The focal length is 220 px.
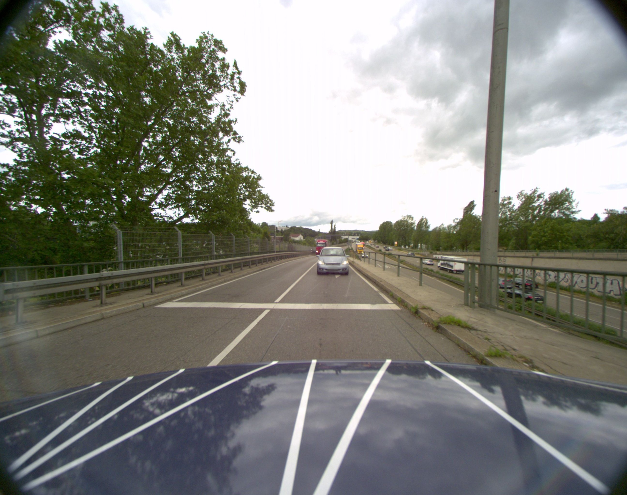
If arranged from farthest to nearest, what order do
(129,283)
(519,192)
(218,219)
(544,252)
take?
(519,192), (544,252), (218,219), (129,283)

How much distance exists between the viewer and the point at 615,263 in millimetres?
26718

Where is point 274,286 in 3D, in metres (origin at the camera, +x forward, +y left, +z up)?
(9.33, 1.69, -1.54)

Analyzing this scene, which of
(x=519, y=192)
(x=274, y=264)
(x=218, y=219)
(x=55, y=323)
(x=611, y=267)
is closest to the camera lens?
(x=55, y=323)

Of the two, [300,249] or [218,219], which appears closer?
[218,219]

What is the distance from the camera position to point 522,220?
53.2m

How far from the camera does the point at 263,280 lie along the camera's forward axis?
10965 millimetres

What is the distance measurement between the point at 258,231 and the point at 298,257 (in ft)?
31.4

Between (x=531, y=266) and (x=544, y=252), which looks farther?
(x=544, y=252)

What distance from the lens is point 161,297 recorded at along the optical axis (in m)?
6.86

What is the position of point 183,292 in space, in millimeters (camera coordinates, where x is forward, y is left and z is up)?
(7695, 4572, -1473)

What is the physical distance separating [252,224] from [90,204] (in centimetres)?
1525

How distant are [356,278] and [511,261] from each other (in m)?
47.6

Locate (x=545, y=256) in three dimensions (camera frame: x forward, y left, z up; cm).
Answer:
(3544, -3708, -102)

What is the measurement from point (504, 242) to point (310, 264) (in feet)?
251

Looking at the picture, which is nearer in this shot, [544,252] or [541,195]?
[544,252]

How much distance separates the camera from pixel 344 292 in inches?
309

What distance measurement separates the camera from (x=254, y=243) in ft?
59.2

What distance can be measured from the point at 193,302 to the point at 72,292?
2.62 metres

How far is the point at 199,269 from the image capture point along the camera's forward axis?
8898 mm

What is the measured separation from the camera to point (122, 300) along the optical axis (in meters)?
6.49

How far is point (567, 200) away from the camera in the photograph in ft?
166

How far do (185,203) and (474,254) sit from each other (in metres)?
61.9
